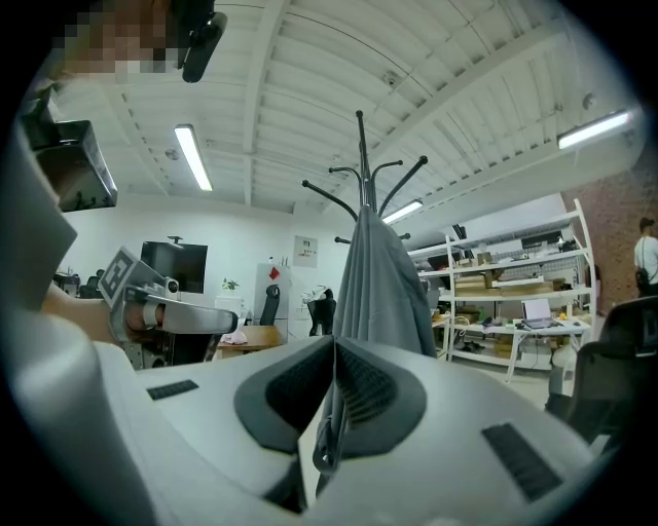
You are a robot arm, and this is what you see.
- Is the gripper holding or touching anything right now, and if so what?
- The gripper looks empty, with nothing held between its fingers.
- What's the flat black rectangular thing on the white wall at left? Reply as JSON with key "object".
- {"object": "wall-mounted screen"}
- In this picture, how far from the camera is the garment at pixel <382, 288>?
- approx. 25 cm
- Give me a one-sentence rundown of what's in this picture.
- A wide-angle gripper view of a white-ceilinged workspace, with a coat rack draped in grey fabric in the middle, a wall-mounted screen on the left, and white shelving, a laptop and a person on the right.
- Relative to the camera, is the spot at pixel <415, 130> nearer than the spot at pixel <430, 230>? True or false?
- true
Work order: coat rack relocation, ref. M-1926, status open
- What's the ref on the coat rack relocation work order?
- The ref on that work order is M-1926.
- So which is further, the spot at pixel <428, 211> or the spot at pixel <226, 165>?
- the spot at pixel <428, 211>
